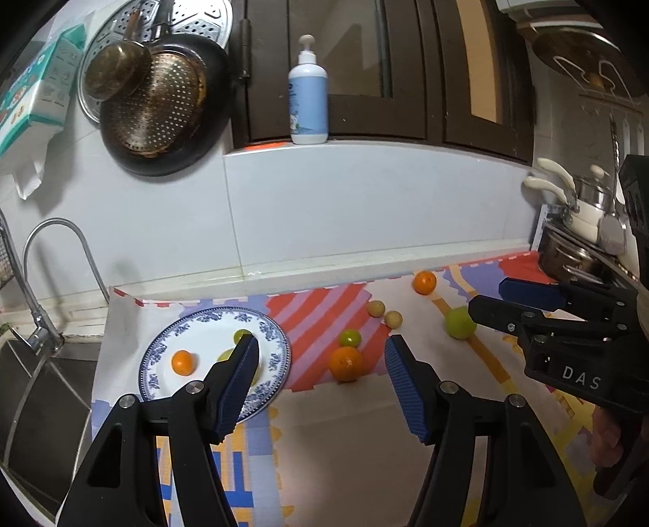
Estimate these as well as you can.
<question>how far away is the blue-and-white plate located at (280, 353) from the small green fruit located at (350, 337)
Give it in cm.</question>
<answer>9.2</answer>
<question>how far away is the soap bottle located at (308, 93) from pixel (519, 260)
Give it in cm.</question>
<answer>59.8</answer>
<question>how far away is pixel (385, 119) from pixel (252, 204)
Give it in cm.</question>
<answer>28.7</answer>
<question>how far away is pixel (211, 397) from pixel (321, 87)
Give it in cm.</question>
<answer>39.0</answer>
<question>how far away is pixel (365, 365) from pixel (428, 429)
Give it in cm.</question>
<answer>24.7</answer>
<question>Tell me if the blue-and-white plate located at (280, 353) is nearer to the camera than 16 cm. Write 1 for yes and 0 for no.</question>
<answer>0</answer>
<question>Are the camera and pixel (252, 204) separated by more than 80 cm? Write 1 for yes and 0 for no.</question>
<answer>0</answer>
